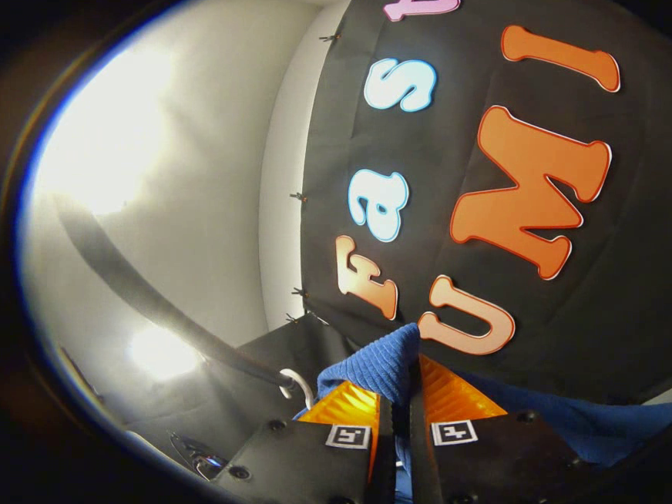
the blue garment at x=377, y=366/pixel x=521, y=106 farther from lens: Pixel x=521, y=106
